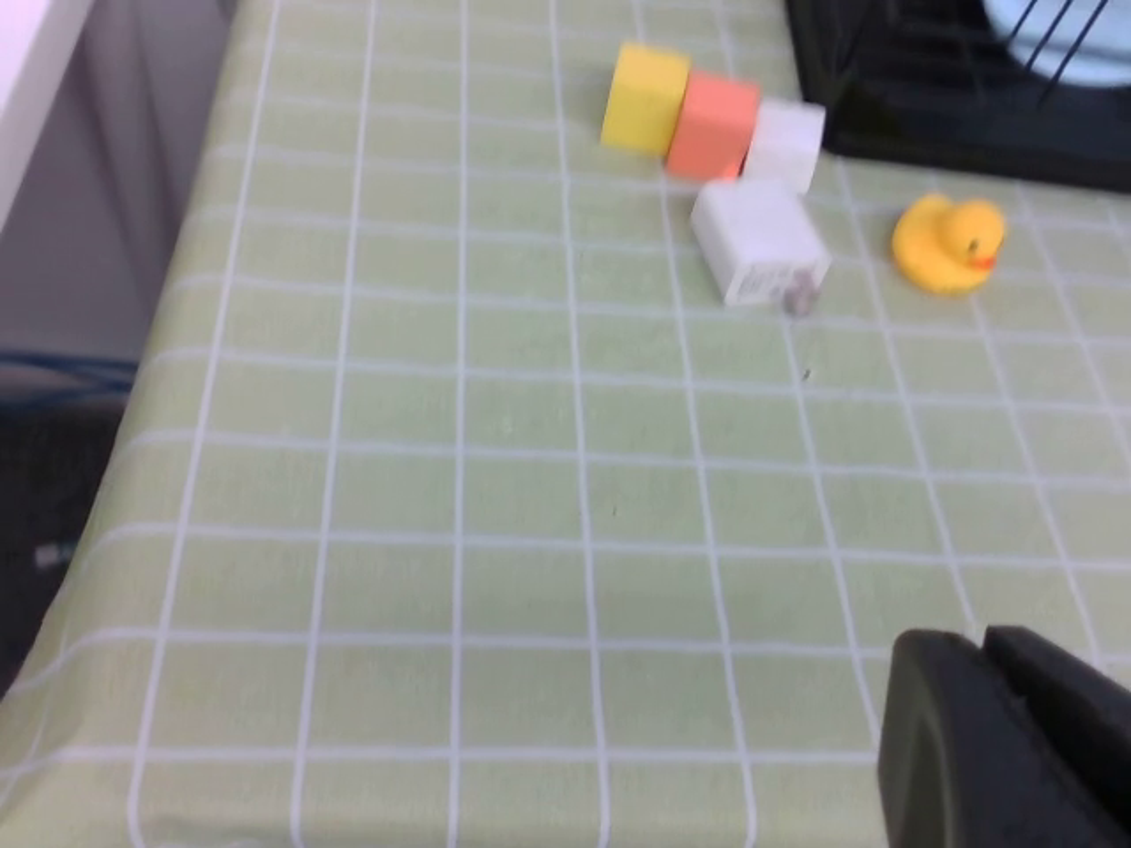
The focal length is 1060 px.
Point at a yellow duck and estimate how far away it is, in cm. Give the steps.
Pixel: (944, 239)
Endpoints: (892, 239), (997, 251)
Size in pixels = √((997 - 892)² + (251 - 239)²) = 106 px
True size ≈ 4.8 cm
Distance from the camera = focal length × true size / size in pixels = 1060 × 4.8 / 106 = 48.0 cm
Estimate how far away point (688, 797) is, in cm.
35.7
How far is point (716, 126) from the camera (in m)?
0.517
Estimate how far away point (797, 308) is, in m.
0.493
